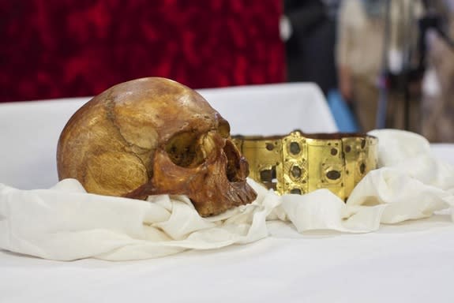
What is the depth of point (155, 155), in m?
1.129
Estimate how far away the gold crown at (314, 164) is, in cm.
124.1
